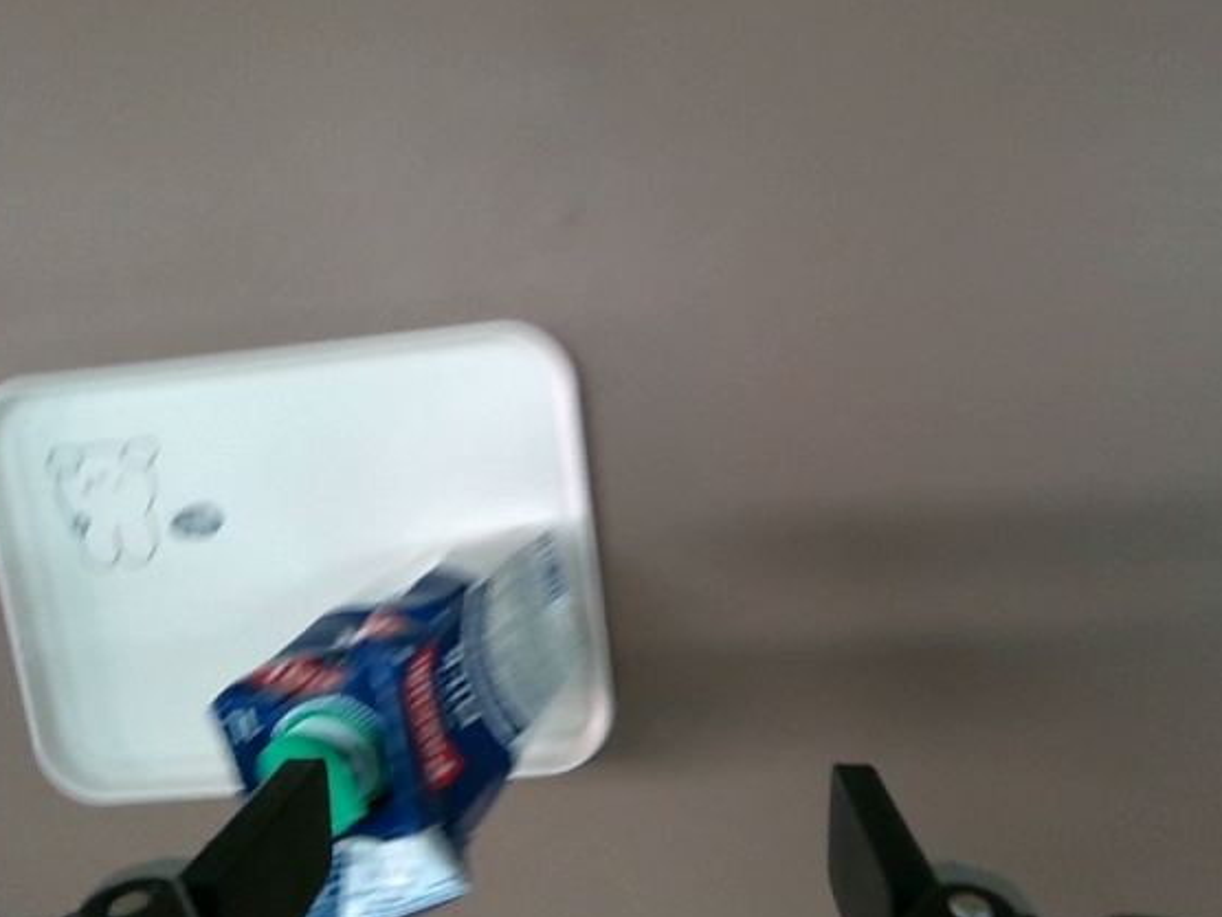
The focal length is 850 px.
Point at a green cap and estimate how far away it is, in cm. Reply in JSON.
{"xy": [335, 731], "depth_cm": 22.2}
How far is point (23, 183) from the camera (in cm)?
42.2
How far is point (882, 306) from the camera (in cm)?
38.9
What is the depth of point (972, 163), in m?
0.378
